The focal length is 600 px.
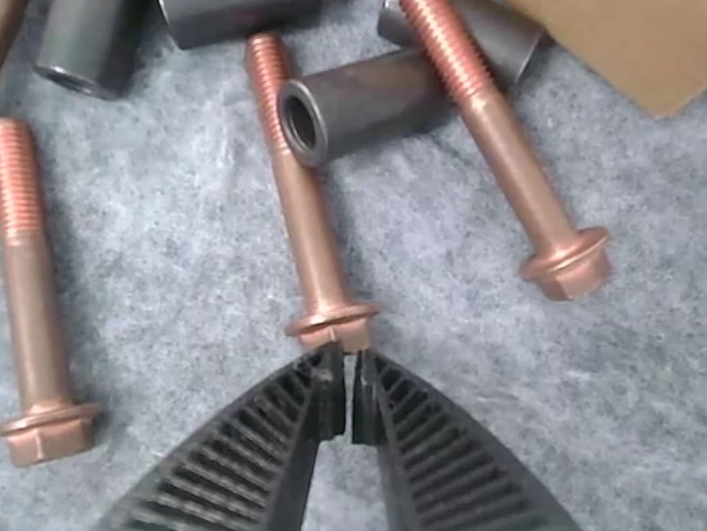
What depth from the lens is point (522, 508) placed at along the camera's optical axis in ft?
0.27

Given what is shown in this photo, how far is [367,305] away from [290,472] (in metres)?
0.04

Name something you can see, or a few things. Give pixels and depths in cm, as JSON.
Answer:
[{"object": "cardboard box", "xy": [652, 11], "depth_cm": 11.7}, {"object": "dark sleeve", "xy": [355, 105], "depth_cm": 12.3}, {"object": "copper-coloured bolt", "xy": [299, 196], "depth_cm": 13.4}]

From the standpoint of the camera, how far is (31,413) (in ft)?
0.41

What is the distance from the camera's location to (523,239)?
0.14 meters

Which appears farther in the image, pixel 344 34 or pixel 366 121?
pixel 344 34

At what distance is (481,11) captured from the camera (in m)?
0.13

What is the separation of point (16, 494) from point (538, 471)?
11.4cm

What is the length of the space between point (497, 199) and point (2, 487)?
0.13 metres

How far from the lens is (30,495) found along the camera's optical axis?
137mm

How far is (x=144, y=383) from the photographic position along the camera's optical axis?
0.14m

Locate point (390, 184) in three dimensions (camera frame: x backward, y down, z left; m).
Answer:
(-0.141, -0.019, -0.009)

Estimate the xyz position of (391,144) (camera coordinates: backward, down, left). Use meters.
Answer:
(-0.142, -0.029, -0.009)

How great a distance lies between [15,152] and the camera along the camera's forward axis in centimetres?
13.8

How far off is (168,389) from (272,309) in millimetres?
28

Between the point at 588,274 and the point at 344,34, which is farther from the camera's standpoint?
the point at 344,34

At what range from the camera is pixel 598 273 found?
0.409 feet
